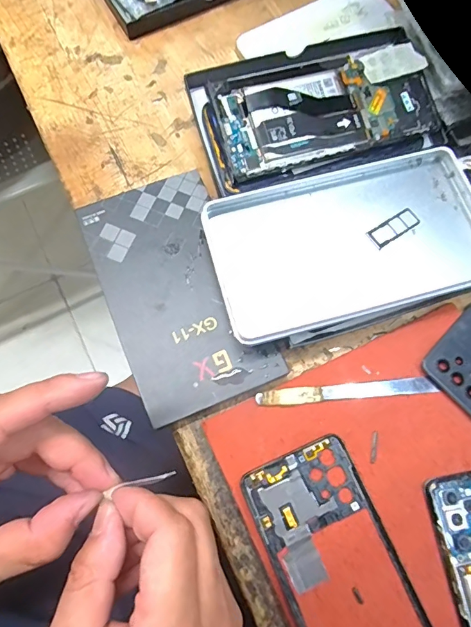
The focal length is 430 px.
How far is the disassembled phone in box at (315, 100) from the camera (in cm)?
32.0
